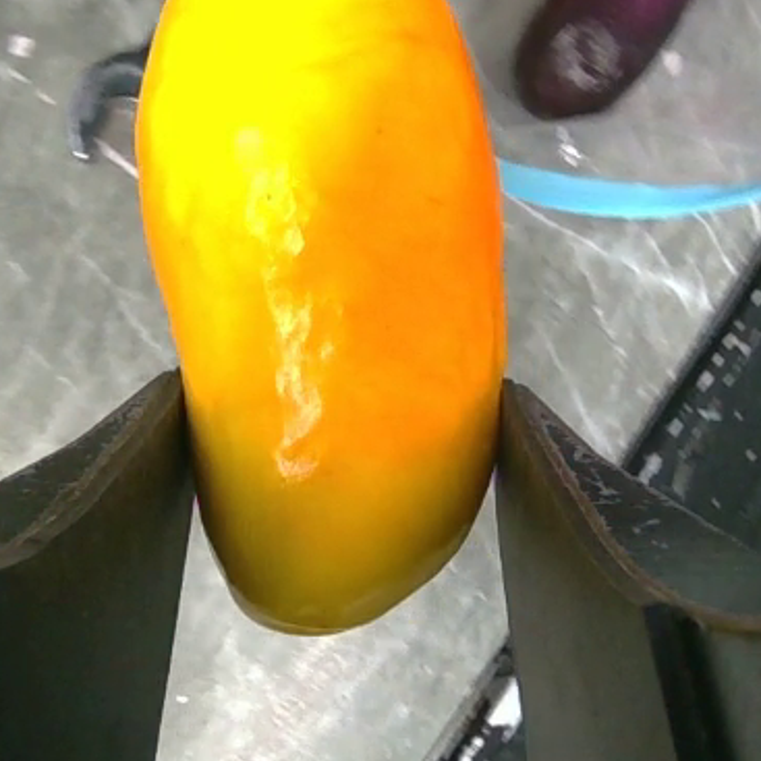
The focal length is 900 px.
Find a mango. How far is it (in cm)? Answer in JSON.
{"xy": [326, 227], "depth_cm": 11.8}
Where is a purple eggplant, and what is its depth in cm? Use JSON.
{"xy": [608, 11], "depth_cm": 29.9}
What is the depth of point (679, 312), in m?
0.35
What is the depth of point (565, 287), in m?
0.34
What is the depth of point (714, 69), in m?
0.36
